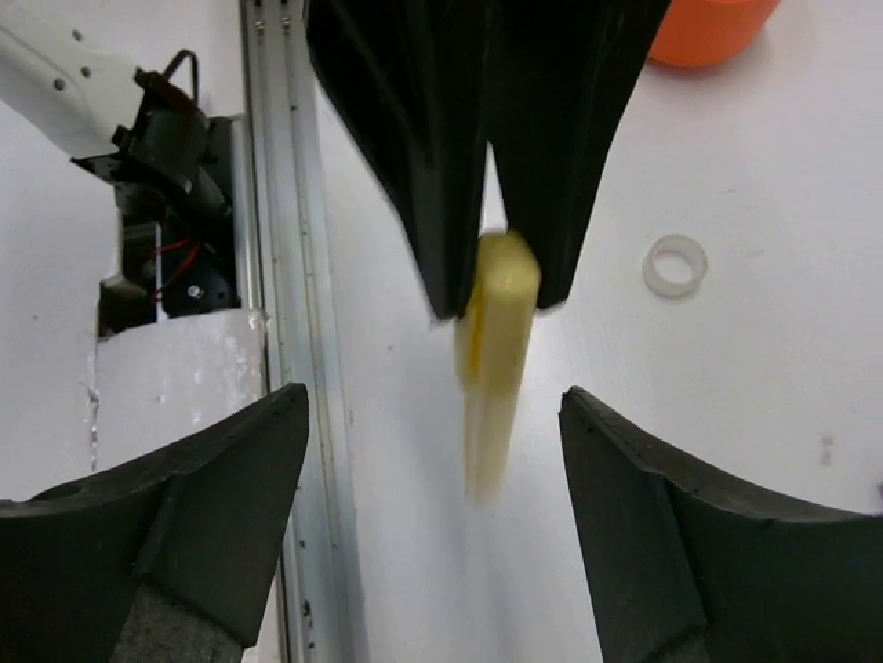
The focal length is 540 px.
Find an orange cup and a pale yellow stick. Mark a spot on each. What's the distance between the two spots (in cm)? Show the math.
Orange cup: pixel (700, 33), depth ≈ 47.7 cm
Pale yellow stick: pixel (491, 334), depth ≈ 13.7 cm
Difference across the image ≈ 33.6 cm
Depth difference = 47.7 - 13.7 = 34.0 cm
Straight-line distance = √(difference across the image² + depth difference²) = √(33.6² + 34.0²) = 47.8 cm
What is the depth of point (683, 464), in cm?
9.0
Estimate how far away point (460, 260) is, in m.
0.125
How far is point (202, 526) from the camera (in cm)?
8.9
